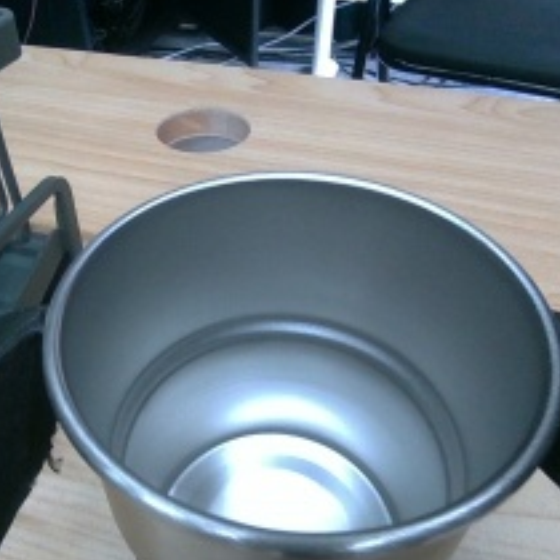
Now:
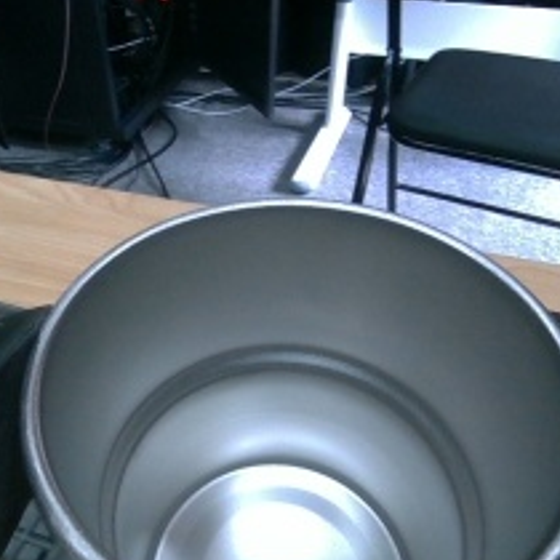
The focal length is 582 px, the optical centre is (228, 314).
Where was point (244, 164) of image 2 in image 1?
hidden
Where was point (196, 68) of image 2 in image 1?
[176, 24]
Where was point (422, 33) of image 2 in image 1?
out of view
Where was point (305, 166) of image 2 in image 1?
hidden
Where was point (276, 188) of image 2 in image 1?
hidden
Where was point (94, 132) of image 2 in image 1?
hidden
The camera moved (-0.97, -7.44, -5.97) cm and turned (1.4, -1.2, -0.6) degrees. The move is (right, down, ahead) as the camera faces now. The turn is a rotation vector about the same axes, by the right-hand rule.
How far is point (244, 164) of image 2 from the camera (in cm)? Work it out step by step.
In image 1: hidden, so can't triangulate
Depth ≈ 170.7 cm
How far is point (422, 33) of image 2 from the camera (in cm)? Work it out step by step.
In image 1: out of view, so can't triangulate
Depth ≈ 153.9 cm
